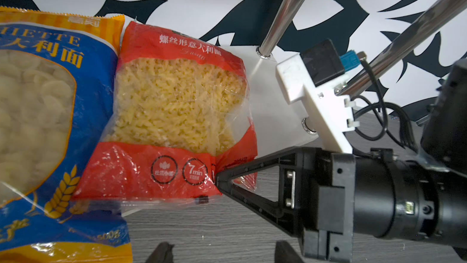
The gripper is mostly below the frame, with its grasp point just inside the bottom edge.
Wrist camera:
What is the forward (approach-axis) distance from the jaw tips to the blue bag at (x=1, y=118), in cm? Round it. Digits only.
6
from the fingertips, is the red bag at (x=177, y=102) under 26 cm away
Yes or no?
yes
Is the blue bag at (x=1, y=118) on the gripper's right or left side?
left
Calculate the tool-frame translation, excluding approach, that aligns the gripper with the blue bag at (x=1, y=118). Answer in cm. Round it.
left by 15, up by 4
